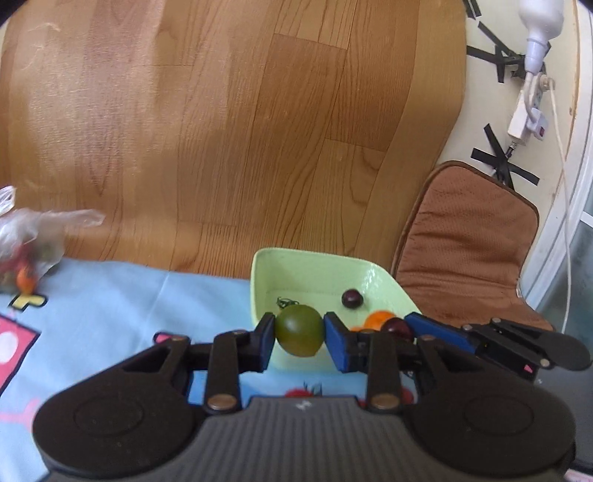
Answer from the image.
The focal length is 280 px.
Along the viewing direction, how far away is the spot at pixel (430, 212) (cm)? Roughly is fine.
39
hey which is further back, the spot at pixel (370, 390) or the spot at pixel (151, 174)
spot at pixel (151, 174)
Would you say the spot at pixel (371, 205) lies more than 55 cm from where the camera is? (yes/no)
No
Estimate the true distance between the spot at pixel (132, 206) and the spot at pixel (430, 212). Measure in cm. Roughly is fine.
44
Let me know the depth of the spot at pixel (307, 335). Measure in cm. Roughly is fine.
14
how far between the spot at pixel (321, 131) and the spot at pixel (370, 390)
Measure in cm. Roughly is fine.
31
What's the distance from my viewpoint to the spot at pixel (132, 206) (cm)? Roughly is fine.
33
